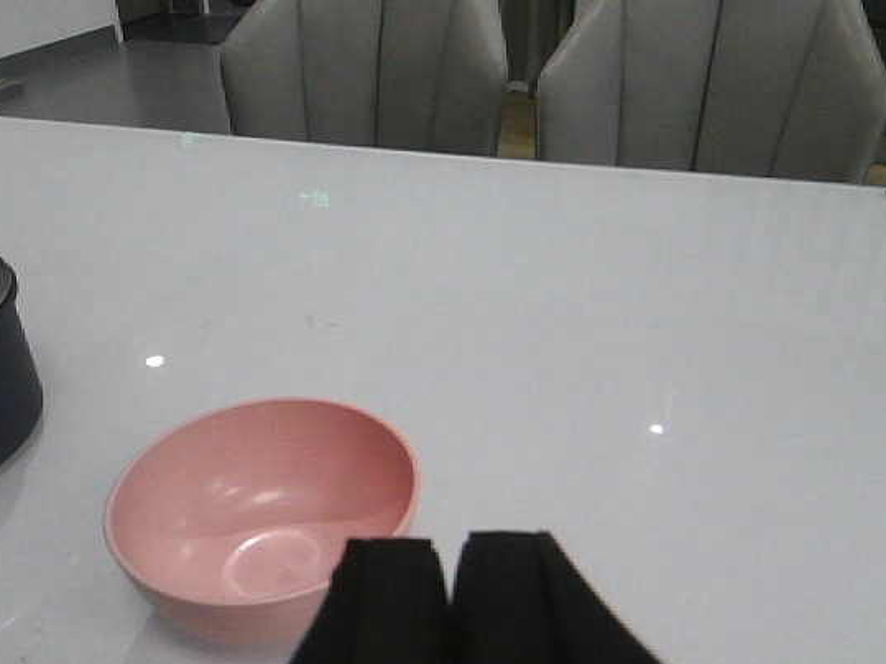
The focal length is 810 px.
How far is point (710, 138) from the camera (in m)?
1.24
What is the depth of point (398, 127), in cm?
138.7
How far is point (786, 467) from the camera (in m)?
0.46
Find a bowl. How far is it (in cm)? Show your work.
Location: (229, 521)
Edges: (154, 606), (360, 410)
Size in the image = √((360 - 154)² + (606 - 410)²) = 284 px
Real size ≈ 13.4 cm
Distance = focal length · real size / size in the image = 810 · 13.4 / 284 = 38.2 cm
